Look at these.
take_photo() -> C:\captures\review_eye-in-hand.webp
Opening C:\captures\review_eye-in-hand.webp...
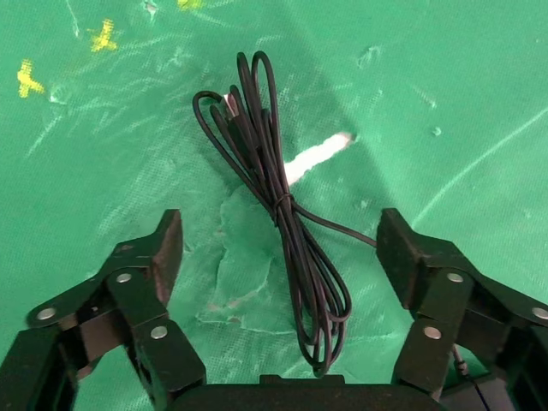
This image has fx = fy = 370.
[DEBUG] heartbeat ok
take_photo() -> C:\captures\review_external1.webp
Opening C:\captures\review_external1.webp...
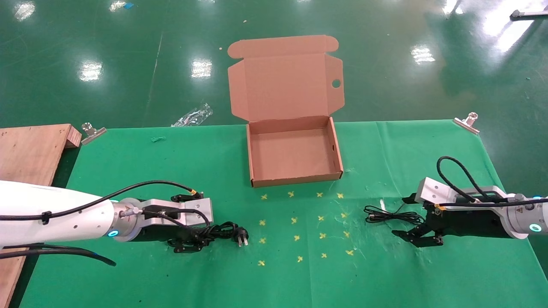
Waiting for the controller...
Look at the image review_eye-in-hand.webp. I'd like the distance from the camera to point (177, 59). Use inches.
6.5

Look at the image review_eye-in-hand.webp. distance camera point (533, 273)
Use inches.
6.9

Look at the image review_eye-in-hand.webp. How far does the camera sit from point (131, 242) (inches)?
4.9

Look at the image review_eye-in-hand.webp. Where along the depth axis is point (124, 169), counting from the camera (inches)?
6.2

